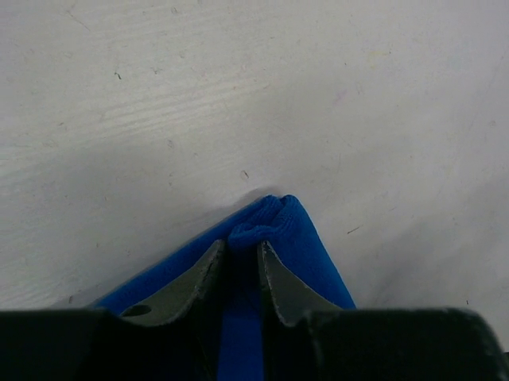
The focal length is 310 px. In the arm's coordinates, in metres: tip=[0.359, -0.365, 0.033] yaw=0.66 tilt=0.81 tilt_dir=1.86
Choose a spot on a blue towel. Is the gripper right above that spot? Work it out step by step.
Blue towel: pixel (280, 221)
Going straight down, the gripper lands at: (239, 242)
Gap right in the picture: about 0.024 m
Gap up in the picture: about 0.008 m
Picture right, in the arm's axes = (cos(yaw), sin(yaw)) = (cos(0.66), sin(0.66)) = (0.790, 0.613)
Picture up, in the arm's axes = (-sin(yaw), cos(yaw)) = (-0.613, 0.790)
Move = gap right * picture right + gap up * picture up = 0.024 * (0.790, 0.613) + 0.008 * (-0.613, 0.790) = (0.014, 0.021) m
Target = tip + move = (0.359, -0.365) + (0.014, 0.021) = (0.373, -0.344) m
Length of the move = sqrt(0.014^2 + 0.021^2) = 0.025 m
Lined up (within 0.02 m)? 0.025 >= 0.02, so no
